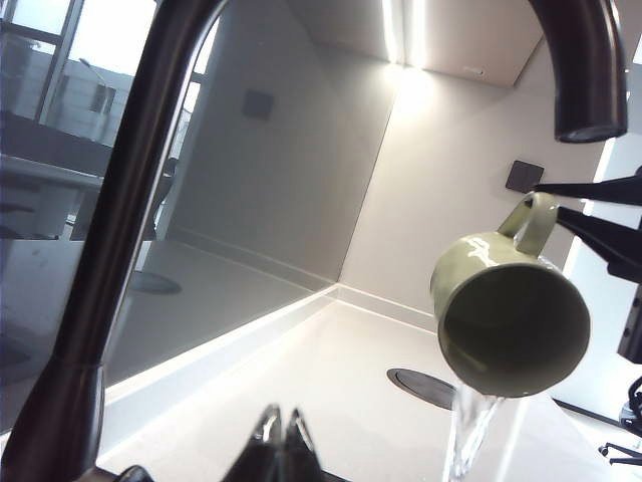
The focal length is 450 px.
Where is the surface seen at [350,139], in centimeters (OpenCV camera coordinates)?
(4.8, -23.4, 103.2)

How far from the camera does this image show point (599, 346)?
148.94 inches

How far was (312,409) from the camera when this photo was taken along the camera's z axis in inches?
23.44

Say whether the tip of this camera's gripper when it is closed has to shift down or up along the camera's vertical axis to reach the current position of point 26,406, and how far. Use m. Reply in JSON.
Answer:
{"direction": "down", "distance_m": 0.038}

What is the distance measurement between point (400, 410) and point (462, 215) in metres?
0.802

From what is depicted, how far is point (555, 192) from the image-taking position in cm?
29.7

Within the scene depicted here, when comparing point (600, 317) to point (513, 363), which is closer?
point (513, 363)

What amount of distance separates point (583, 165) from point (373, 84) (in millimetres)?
649

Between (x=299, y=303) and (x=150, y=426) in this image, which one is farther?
(x=299, y=303)

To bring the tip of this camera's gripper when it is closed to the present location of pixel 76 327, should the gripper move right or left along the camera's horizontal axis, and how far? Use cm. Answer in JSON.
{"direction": "left", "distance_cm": 10.5}

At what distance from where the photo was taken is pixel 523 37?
3.391ft

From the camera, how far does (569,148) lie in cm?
128.9

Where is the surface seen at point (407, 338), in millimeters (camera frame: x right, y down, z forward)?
(206, 255, 1201)

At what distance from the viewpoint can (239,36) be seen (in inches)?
18.49

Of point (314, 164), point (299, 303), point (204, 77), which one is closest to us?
point (204, 77)

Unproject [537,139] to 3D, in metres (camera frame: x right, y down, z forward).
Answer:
(0.594, -0.295, 1.309)

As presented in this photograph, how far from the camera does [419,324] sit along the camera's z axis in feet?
4.510

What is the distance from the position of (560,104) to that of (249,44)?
0.401 m

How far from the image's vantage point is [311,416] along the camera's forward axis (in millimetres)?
573

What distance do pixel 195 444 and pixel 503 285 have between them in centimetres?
32.2

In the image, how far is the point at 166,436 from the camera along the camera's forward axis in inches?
17.34

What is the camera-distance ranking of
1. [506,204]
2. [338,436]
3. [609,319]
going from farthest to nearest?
[609,319], [506,204], [338,436]

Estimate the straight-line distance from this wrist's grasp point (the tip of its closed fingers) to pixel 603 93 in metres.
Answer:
0.153

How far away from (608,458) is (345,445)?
10.421 feet

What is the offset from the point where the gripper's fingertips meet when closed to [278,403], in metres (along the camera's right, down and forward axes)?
(-0.056, 0.167, 0.488)

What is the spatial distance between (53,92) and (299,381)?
52.5cm

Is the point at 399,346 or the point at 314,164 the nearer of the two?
the point at 314,164
